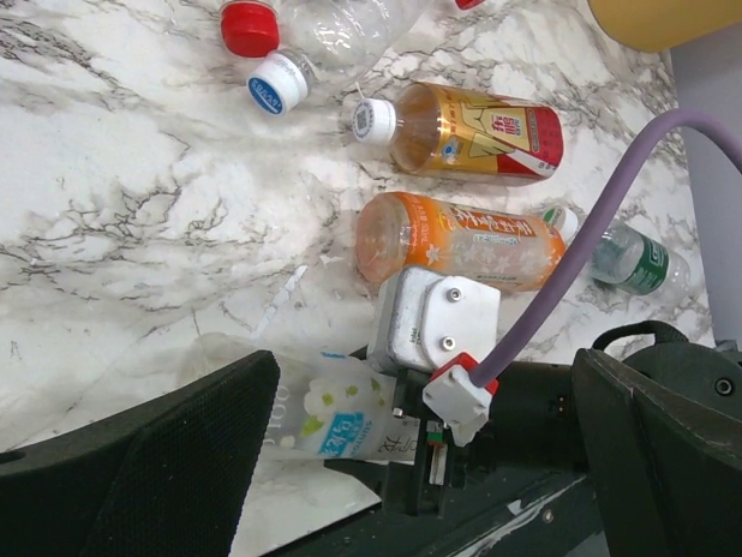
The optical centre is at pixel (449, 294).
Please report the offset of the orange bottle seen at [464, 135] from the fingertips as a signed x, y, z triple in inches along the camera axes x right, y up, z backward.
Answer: 0.7, 5.2, -8.8
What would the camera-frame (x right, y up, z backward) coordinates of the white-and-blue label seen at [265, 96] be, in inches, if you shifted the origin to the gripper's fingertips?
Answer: -4.0, 5.4, -6.3
